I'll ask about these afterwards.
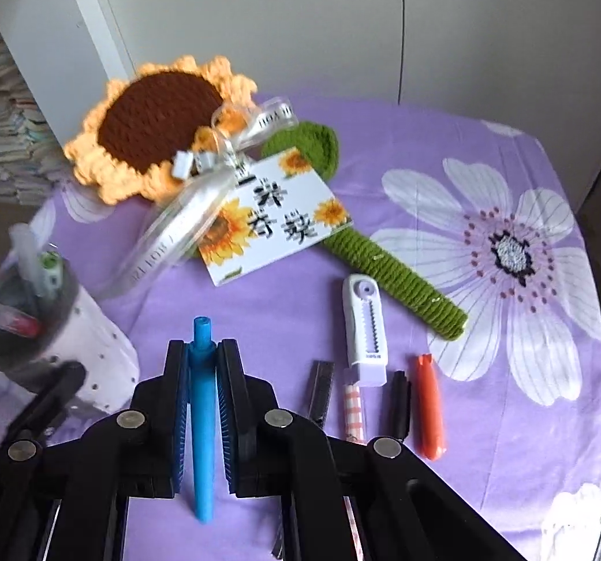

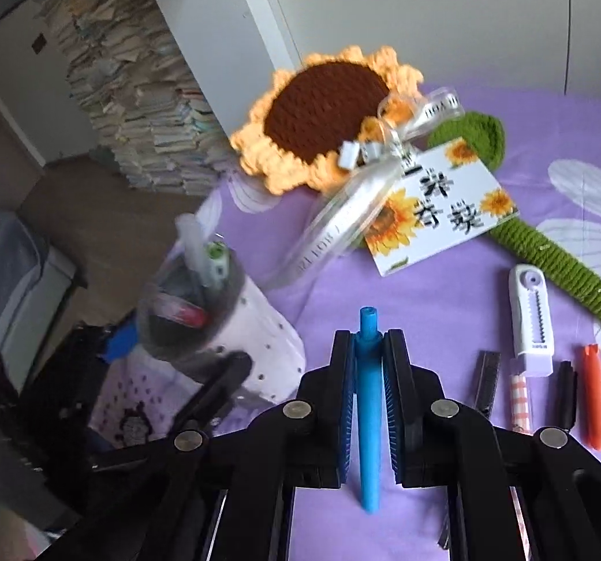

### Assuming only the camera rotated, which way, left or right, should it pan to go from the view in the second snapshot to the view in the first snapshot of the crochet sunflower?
right

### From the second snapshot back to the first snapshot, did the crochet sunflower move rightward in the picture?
no

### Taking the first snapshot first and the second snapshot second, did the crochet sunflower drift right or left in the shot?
right

